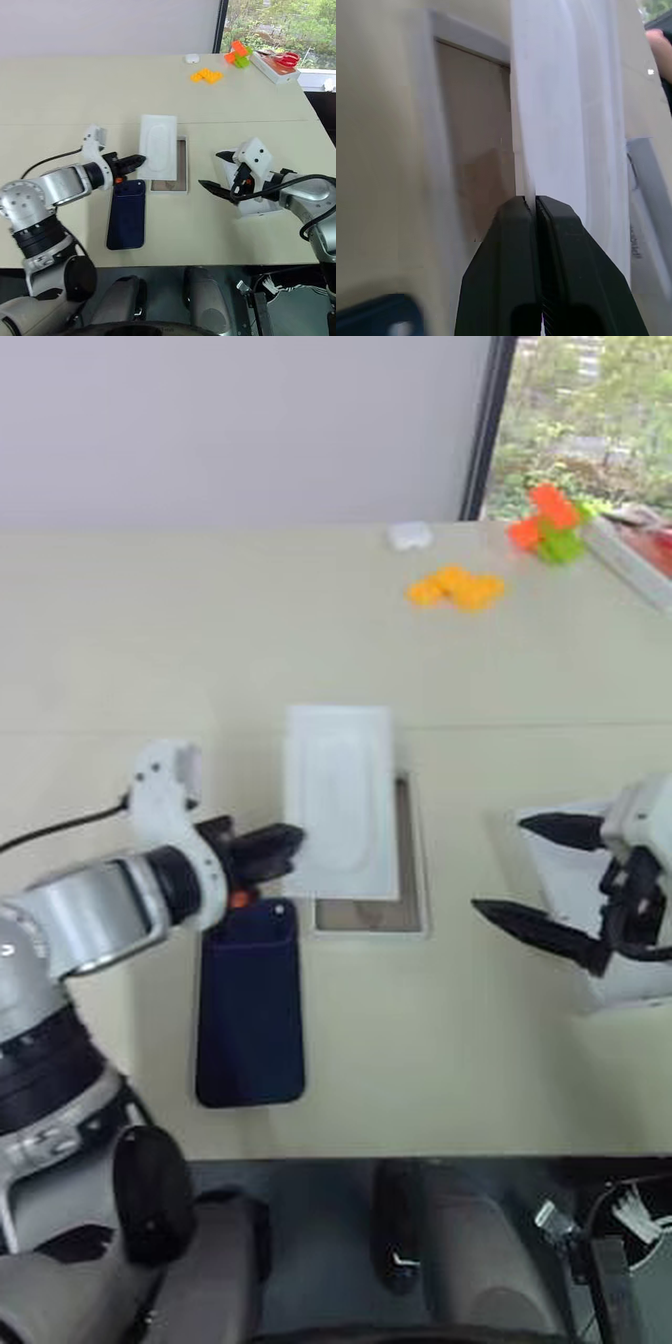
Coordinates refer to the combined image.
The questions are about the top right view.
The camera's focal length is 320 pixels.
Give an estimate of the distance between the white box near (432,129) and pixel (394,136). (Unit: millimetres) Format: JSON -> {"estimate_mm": 22}
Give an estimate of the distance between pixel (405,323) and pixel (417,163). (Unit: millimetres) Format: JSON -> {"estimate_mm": 71}
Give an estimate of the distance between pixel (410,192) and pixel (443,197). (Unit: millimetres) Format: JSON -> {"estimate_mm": 18}
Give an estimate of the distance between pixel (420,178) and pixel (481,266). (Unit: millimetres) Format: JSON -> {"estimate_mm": 96}
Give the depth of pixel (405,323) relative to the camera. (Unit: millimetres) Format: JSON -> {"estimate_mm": 126}
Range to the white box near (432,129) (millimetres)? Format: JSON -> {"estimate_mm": 166}
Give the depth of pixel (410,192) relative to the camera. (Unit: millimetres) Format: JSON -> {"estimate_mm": 148}
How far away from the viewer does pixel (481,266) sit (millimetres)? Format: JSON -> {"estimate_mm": 66}
